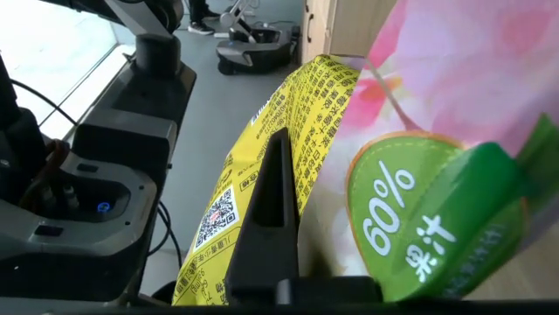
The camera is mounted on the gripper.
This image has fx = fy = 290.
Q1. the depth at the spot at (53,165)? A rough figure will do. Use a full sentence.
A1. The photo places the spot at (53,165) at a depth of 32cm.

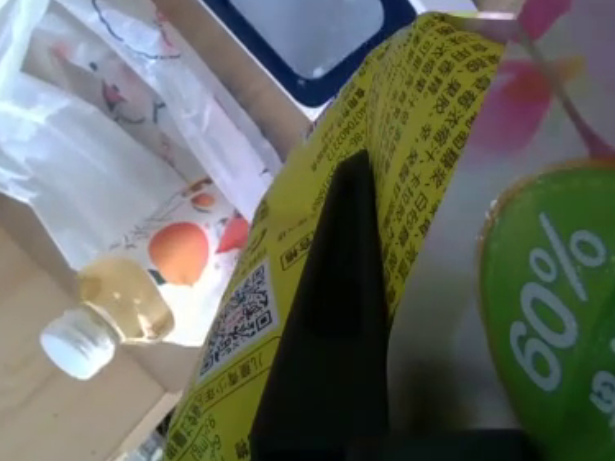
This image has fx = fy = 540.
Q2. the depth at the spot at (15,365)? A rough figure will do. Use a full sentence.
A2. The photo places the spot at (15,365) at a depth of 65cm.

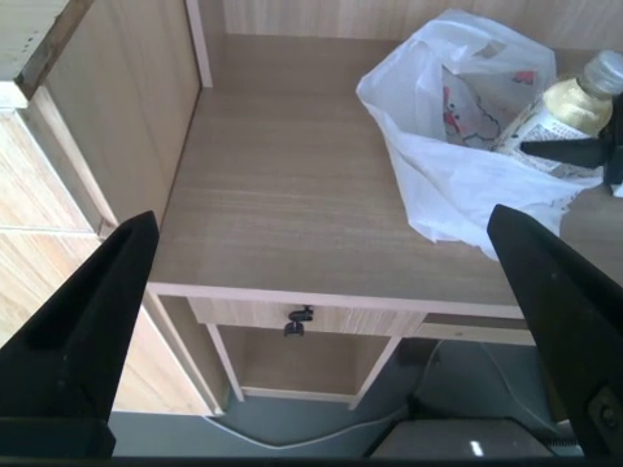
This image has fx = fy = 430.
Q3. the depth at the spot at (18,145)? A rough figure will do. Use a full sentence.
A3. The photo places the spot at (18,145) at a depth of 27cm.

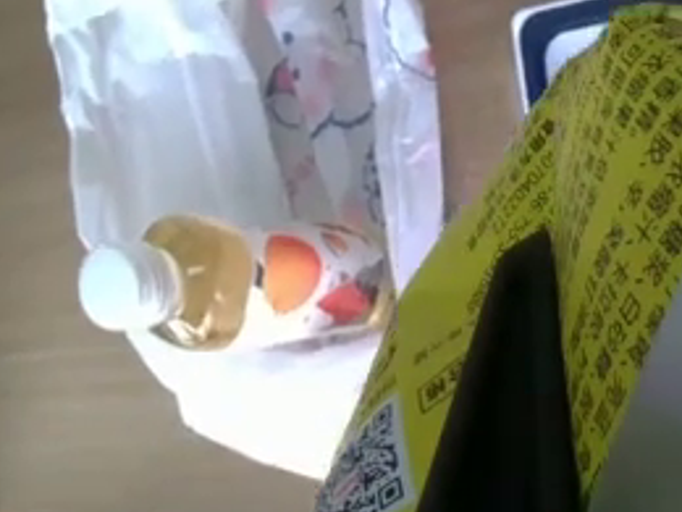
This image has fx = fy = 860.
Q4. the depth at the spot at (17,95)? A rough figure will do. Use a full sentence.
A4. The photo places the spot at (17,95) at a depth of 72cm.

